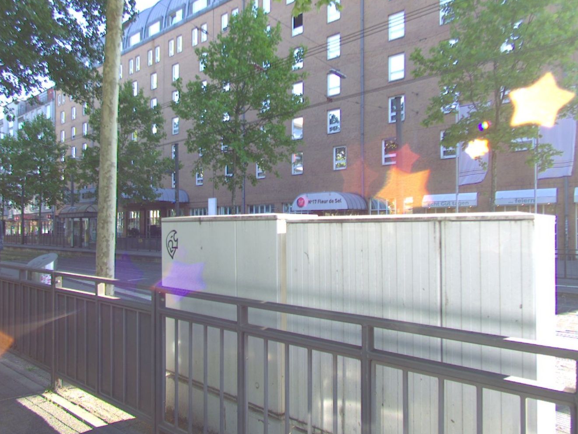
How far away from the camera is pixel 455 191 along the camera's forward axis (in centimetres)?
2811

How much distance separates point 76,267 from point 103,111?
17.0 m

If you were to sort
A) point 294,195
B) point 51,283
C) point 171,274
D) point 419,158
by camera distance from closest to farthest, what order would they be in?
point 51,283
point 171,274
point 419,158
point 294,195

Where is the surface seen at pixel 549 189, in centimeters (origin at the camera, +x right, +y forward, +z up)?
(1382, 2519, 142)

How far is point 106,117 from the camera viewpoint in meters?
4.03

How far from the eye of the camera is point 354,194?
32063 mm

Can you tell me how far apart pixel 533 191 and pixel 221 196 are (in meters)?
24.5

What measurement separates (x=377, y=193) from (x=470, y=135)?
624 inches

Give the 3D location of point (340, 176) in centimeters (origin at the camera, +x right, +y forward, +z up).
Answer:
(372, 3285, 290)

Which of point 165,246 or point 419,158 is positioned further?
point 419,158

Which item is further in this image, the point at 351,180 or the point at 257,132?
the point at 351,180

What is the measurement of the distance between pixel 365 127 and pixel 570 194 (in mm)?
12723

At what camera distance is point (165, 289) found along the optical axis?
11597 millimetres

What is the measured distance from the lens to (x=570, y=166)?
20.7 meters

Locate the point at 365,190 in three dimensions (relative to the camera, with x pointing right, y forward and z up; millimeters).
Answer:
(5328, 31612, 1759)

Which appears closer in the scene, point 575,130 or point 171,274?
point 171,274

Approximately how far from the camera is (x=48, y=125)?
124 feet

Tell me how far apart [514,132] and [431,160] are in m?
17.2

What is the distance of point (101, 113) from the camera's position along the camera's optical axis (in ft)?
13.2

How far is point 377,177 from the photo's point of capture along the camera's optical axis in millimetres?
31159

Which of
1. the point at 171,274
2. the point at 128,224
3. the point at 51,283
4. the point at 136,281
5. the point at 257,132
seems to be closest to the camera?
the point at 51,283

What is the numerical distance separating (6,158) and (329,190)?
3346 centimetres

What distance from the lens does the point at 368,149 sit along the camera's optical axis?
3159 cm
